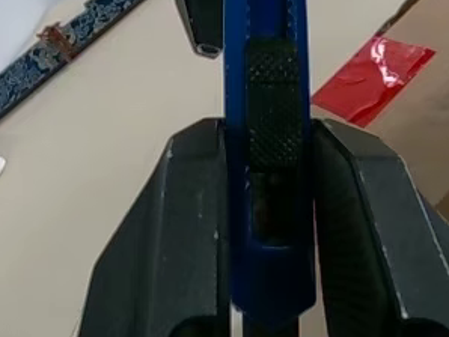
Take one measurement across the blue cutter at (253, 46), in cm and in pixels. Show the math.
Actual span ≈ 1.4 cm
Endpoints: (224, 47), (308, 45)
Apparent span = √((308 - 224)² + (47 - 45)²) = 84 px
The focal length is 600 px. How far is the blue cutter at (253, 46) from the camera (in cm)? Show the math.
Depth = focal length · actual span / apparent span = 600 · 1.4 / 84 = 10.0 cm
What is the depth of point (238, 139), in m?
0.092
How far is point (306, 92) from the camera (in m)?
0.095
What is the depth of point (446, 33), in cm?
21.9
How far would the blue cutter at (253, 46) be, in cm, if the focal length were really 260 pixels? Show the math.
Depth = focal length · actual span / apparent span = 260 · 1.4 / 84 = 4.3 cm
